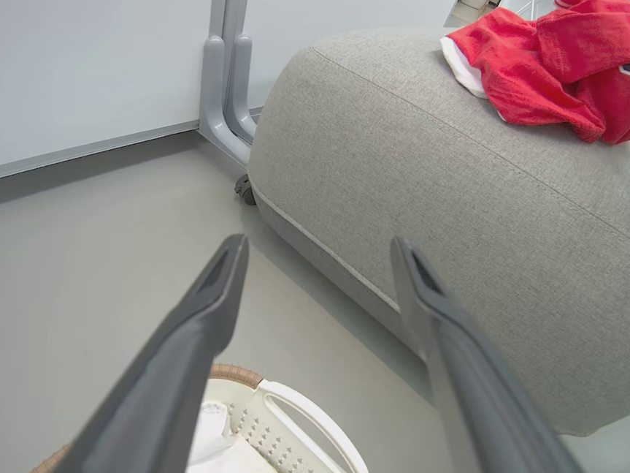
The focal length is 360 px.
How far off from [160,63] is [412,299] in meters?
0.623

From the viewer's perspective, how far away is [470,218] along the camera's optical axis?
35.2 centimetres

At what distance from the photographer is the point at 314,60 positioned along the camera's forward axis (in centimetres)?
42.8

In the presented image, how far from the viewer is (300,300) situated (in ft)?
1.841

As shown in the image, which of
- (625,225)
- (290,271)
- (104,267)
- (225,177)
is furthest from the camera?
(225,177)

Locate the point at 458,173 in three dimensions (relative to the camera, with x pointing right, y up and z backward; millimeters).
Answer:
(143, 63, -353)

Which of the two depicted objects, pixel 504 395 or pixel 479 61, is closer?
pixel 504 395

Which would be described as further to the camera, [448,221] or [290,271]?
[290,271]

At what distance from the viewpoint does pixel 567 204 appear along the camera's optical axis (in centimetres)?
32.3

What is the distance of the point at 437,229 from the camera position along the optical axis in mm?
373

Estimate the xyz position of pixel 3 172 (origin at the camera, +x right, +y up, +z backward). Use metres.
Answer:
(-0.438, 0.089, -0.477)

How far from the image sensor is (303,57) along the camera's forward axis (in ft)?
1.439

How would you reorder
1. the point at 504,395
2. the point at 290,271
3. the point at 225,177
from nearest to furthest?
the point at 504,395, the point at 290,271, the point at 225,177

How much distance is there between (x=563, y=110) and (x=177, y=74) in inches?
22.21

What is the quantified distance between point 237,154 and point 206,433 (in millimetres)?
492

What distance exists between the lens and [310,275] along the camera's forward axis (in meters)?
0.603

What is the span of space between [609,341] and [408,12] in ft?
3.369

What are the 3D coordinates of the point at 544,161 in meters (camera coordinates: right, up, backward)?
(0.220, 0.072, -0.338)

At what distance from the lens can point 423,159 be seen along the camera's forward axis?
36.7 centimetres

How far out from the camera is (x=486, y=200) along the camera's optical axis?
1.128ft

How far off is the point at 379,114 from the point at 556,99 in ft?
0.564

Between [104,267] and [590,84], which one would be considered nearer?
[590,84]

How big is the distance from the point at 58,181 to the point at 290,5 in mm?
544
